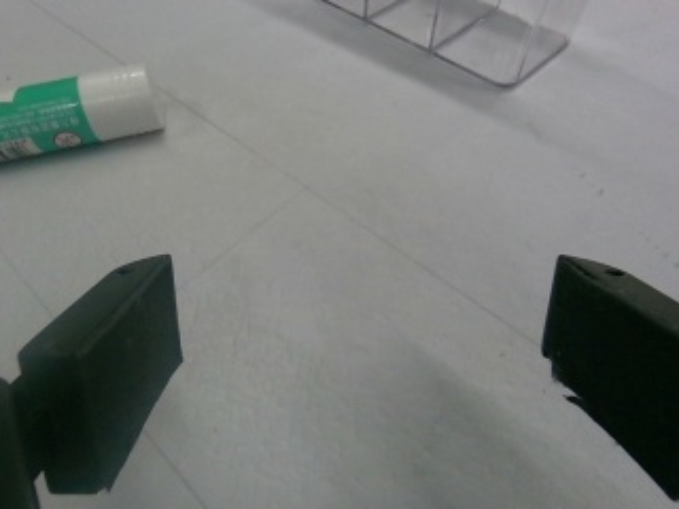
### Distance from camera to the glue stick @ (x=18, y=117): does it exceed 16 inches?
no

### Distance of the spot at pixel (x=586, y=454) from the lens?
about 12.1 centimetres

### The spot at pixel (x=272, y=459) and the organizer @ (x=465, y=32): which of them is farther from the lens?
the organizer @ (x=465, y=32)

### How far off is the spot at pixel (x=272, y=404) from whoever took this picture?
about 12.6 centimetres

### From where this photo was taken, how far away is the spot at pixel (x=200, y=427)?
about 12.1 centimetres

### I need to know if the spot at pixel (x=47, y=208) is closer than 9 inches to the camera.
yes

